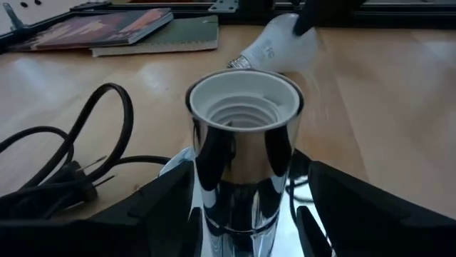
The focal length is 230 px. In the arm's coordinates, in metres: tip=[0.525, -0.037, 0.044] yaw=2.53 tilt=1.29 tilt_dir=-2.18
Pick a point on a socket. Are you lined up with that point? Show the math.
Socket: pixel (244, 154)
Spot straight below the gripper: (251, 170)
Gap right in the picture ≈ -0.005 m
Gap up in the picture ≈ -0.019 m, ignoring height (the point only appears above the landing spot because of the viewpoint)
Picture right, in the arm's axes = (cos(yaw), sin(yaw)) = (cos(2.53), sin(2.53)) = (-0.819, 0.574)
Picture up, in the arm's axes = (-sin(yaw), cos(yaw)) = (-0.574, -0.819)
Move = gap right * picture right + gap up * picture up = -0.005 * (-0.819, 0.574) + (-0.019) * (-0.574, -0.819) = (0.015, 0.013) m
Goal = tip + move = (0.525, -0.037) + (0.015, 0.013) = (0.540, -0.024) m
Length of the move = sqrt(0.015^2 + 0.013^2) = 0.01985 m
Lined up (within 0.02 m)? 0.01985 < 0.02, so yes
